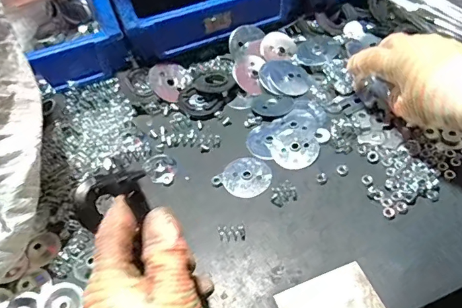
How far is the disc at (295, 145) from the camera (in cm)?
41.6
